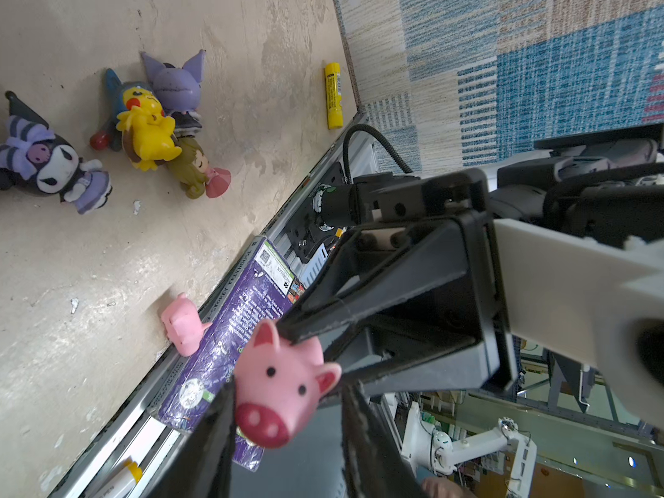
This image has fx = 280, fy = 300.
Prompt: Need depth of the blonde girl @ (196, 167) from the camera.
Response: Roughly 22.3cm

Prompt: the depth at point (270, 155)?
Response: Roughly 35.6cm

Prompt: Which is farther from the spot the photo was taken from, point (70, 259) or the black-purple eared toy @ (47, 164)?
Response: Point (70, 259)

Prompt: Along the viewing direction, how far away is point (161, 223)?
Response: Roughly 22.8cm

Prompt: hey which is further back, point (513, 311) or point (132, 367)
Response: Point (132, 367)

Prompt: Estimate the camera's range to point (305, 372).
Response: Roughly 9.2cm

Prompt: Based on this photo, what's the distance between the blonde girl @ (196, 167) and point (70, 259)?
Response: Roughly 11.1cm

